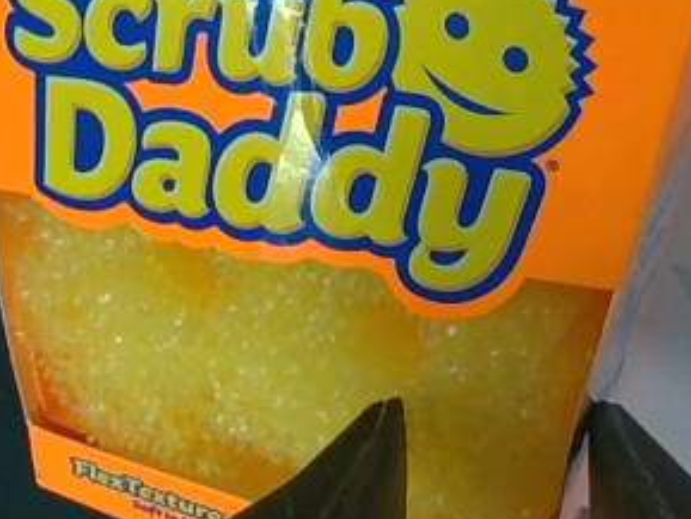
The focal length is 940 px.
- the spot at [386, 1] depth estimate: 4.4 in
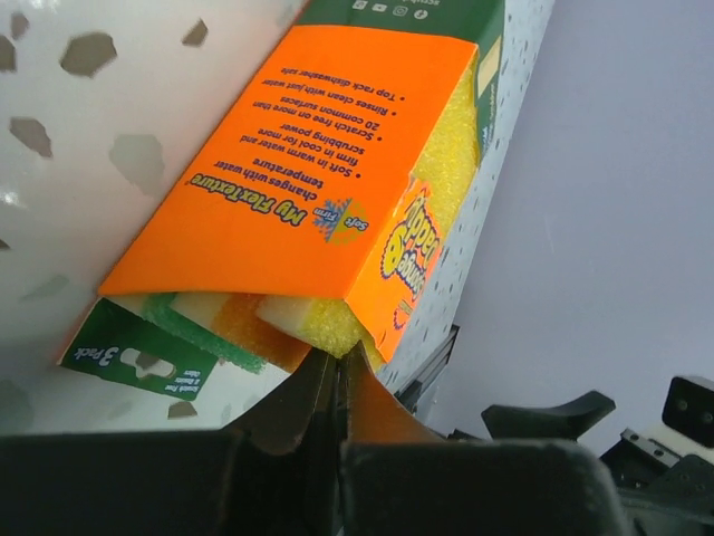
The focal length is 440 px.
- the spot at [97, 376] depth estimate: 5.1 in
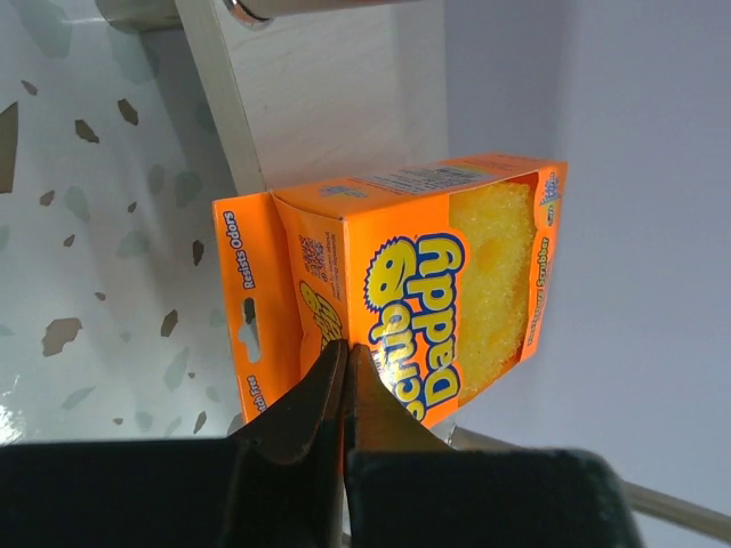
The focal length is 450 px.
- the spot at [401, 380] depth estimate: 6.3 in
